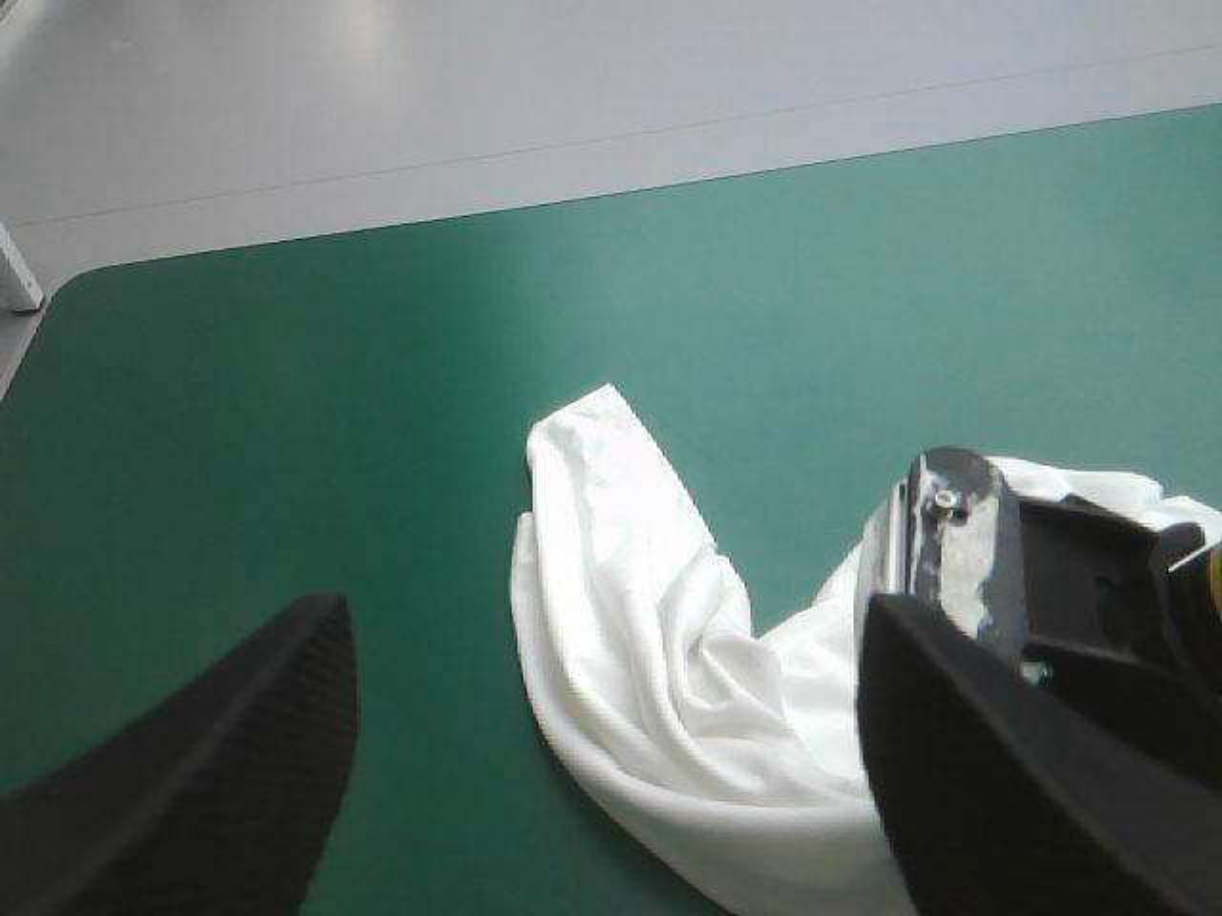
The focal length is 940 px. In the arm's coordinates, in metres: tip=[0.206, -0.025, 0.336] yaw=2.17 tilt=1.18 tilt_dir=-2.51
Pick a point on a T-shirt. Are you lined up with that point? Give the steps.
T-shirt: at (631, 630)
Where the gripper would land if lowered vertically: below the image
Offset right in the image ≈ -0.008 m
Offset up in the image ≈ 0.170 m
Image right, in the arm's axes = (cos(yaw), sin(yaw)) = (cos(2.17), sin(2.17)) = (-0.564, 0.826)
Image up, in the arm's axes = (-sin(yaw), cos(yaw)) = (-0.826, -0.564)
Move = offset right · image right + offset up · image up = -0.008 · (-0.564, 0.826) + 0.170 · (-0.826, -0.564) = (-0.136, -0.102) m
New position = tip + move = (0.206, -0.025) + (-0.136, -0.102) = (0.070, -0.127) m
Distance to move = √((-0.136)² + (-0.102)²) = 0.170 m
Lined up (within 0.02 m)? 0.170 ≥ 0.02, so no
